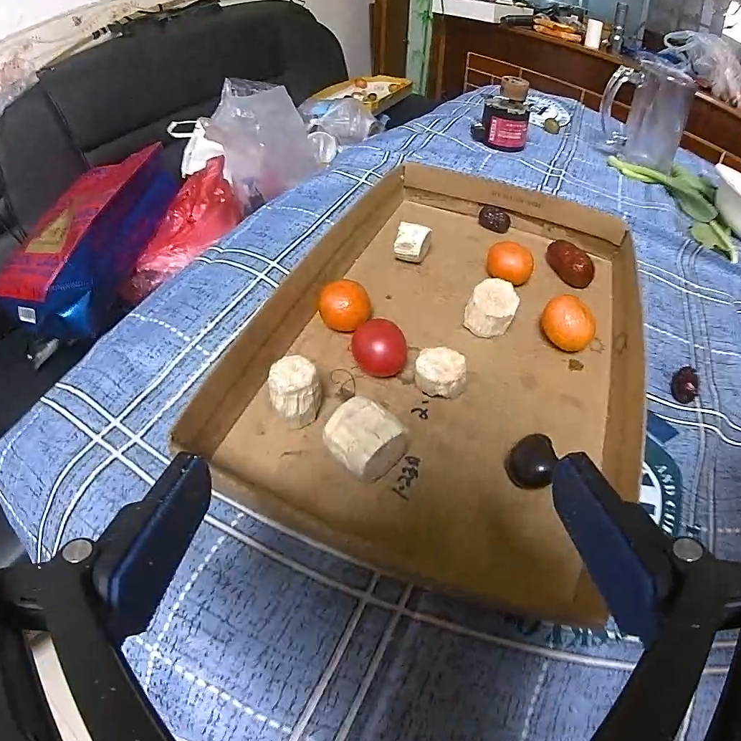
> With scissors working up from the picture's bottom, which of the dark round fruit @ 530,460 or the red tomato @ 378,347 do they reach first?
The dark round fruit
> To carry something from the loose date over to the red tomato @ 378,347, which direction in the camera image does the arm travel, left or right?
Left
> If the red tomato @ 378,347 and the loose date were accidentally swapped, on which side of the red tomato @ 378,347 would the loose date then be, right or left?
Left
